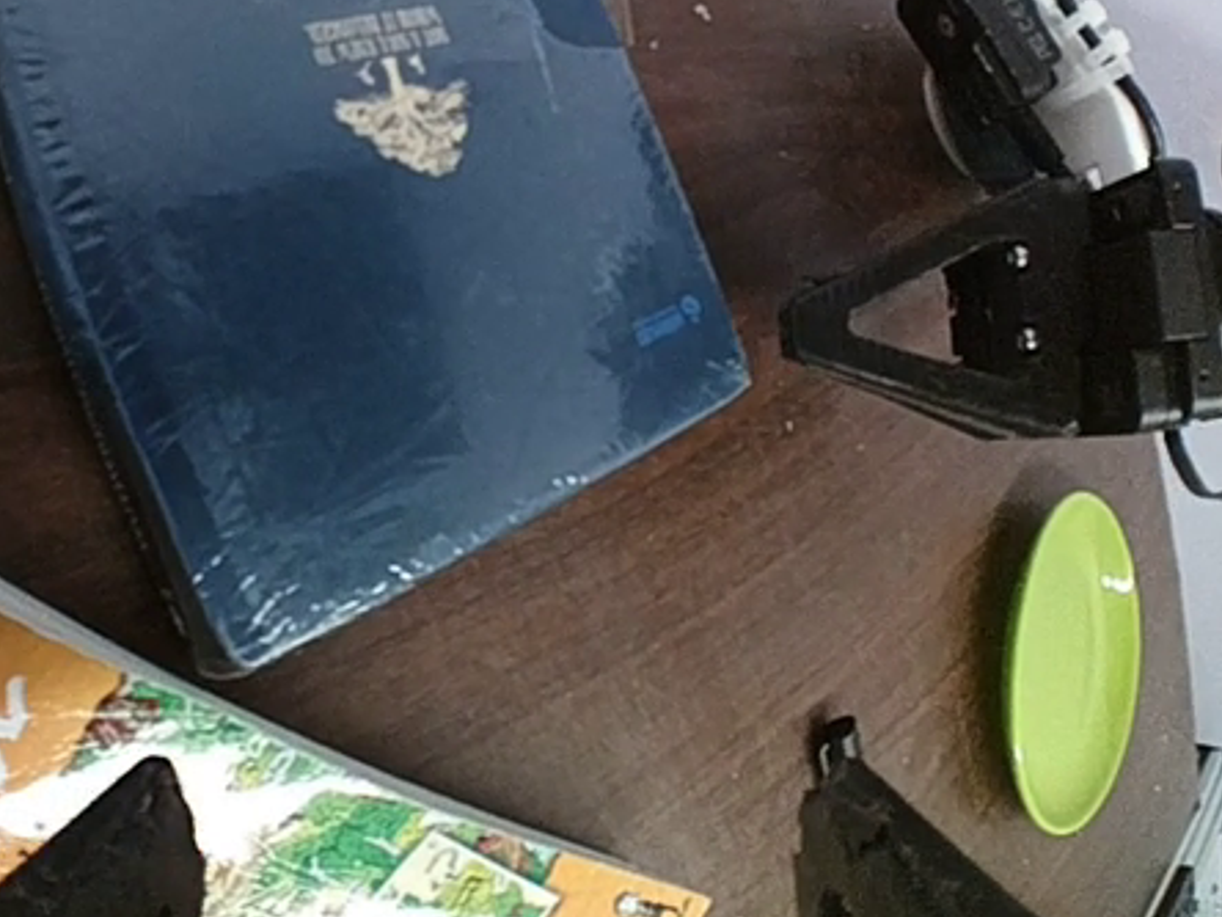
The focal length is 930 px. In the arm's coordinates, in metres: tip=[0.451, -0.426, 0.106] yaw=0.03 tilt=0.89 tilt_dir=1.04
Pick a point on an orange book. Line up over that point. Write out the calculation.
Orange book: pixel (4, 808)
Going straight down, the gripper lands at: (300, 744)
Gap right in the picture ≈ -0.048 m
Gap up in the picture ≈ -0.013 m
Picture right, in the arm's axes = (cos(yaw), sin(yaw)) = (cos(0.03), sin(0.03)) = (1.000, 0.030)
Picture up, in the arm's axes = (-sin(yaw), cos(yaw)) = (-0.030, 1.000)
Move = gap right * picture right + gap up * picture up = -0.048 * (1.000, 0.030) + (-0.013) * (-0.030, 1.000) = (-0.048, -0.014) m
New position = tip + move = (0.451, -0.426) + (-0.048, -0.014) = (0.403, -0.440) m
Length of the move = sqrt((-0.048)^2 + (-0.014)^2) = 0.050 m
Lined up before the move (within 0.02 m)? 0.050 >= 0.02, so no
